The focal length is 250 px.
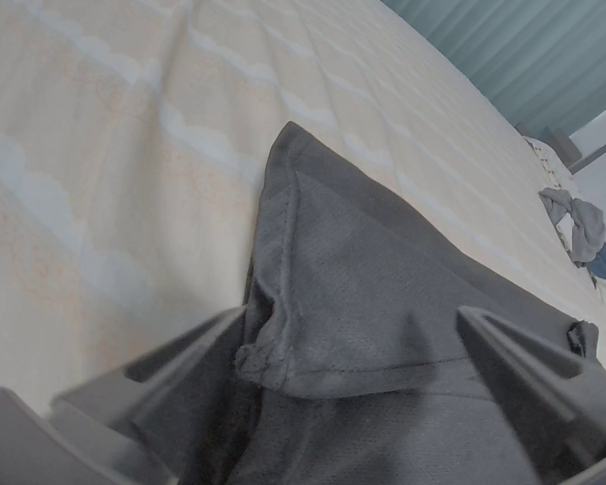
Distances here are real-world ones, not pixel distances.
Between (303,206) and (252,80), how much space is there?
0.101 meters

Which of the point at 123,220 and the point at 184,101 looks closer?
the point at 123,220

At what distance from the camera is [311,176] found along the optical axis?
12.9 cm

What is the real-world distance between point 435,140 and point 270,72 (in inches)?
8.30

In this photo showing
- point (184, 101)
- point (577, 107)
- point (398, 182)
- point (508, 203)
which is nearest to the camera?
point (184, 101)

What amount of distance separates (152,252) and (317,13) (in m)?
0.377

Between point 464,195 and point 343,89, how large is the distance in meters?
0.169

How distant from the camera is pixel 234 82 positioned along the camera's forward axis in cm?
14.2

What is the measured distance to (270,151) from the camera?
0.416 feet

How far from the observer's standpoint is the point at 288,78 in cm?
17.0

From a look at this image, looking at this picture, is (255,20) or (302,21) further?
(302,21)

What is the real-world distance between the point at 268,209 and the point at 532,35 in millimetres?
1766

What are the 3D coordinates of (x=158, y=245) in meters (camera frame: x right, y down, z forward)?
(-0.054, 0.003, 0.092)

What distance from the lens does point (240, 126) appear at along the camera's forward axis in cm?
13.1

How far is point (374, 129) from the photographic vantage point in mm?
196

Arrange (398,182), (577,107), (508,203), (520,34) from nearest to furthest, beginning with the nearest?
(398,182)
(508,203)
(520,34)
(577,107)

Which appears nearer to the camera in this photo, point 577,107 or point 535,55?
point 535,55

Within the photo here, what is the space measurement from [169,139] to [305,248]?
0.082 m

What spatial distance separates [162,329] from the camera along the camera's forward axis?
0.270ft

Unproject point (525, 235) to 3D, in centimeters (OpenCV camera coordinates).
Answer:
(32.8, 0.6, 29.1)

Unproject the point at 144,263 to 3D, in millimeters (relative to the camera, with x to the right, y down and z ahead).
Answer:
(-57, 9, 87)

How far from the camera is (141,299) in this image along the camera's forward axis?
82 mm

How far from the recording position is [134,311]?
0.079 meters
